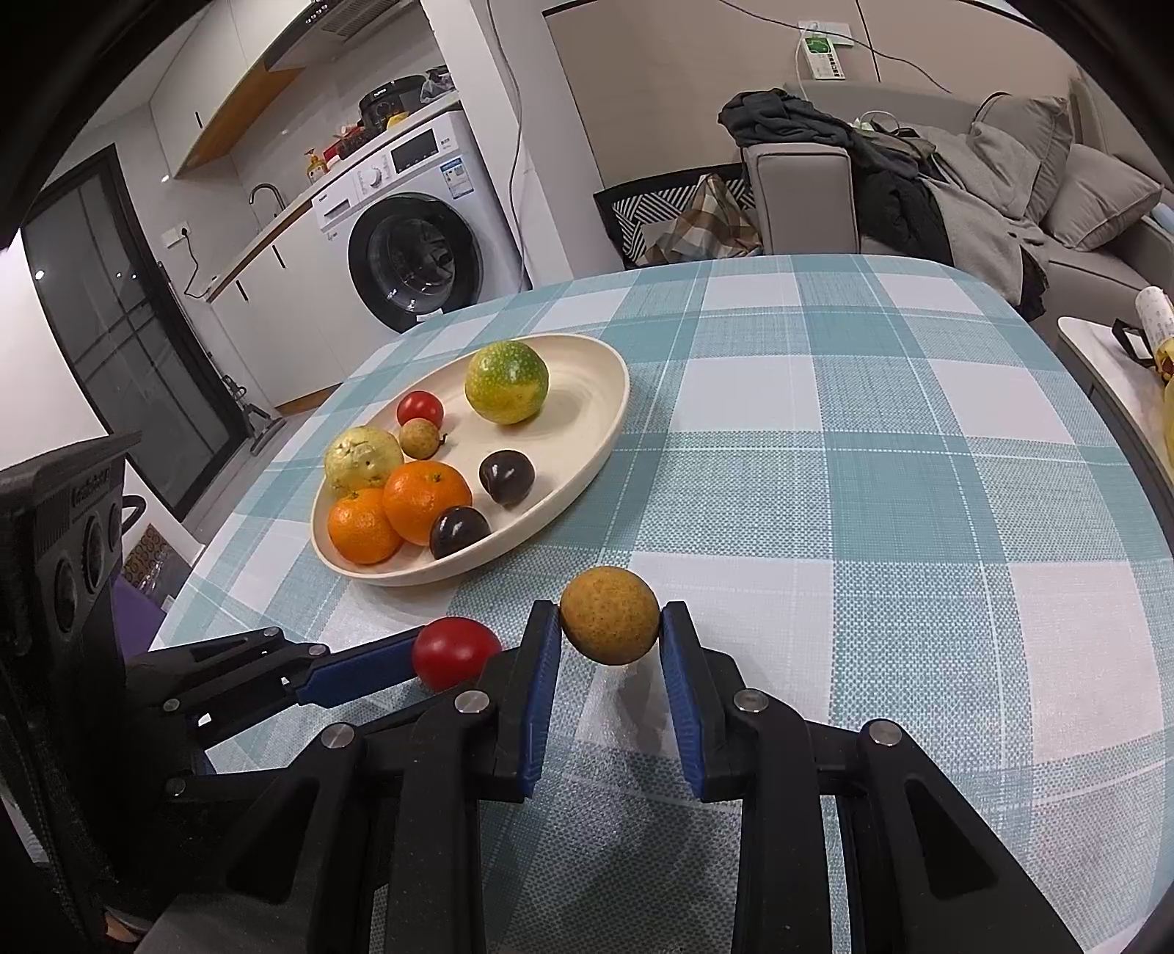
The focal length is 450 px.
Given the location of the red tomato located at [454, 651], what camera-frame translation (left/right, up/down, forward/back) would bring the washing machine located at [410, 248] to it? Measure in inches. 24.9 inches to the right; 37.0 inches down; 44.2 inches back
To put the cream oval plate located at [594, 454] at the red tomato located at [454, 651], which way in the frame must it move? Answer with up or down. Down
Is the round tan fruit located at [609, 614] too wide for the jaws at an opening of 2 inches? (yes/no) No
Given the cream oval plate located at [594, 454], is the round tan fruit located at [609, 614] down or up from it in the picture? Down
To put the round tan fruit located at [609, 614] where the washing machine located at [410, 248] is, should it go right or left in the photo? Left
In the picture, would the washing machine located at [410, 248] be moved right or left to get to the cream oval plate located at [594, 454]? Right
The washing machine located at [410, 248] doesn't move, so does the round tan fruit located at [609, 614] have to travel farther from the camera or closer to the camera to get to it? Farther
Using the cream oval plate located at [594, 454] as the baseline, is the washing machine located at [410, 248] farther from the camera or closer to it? Farther
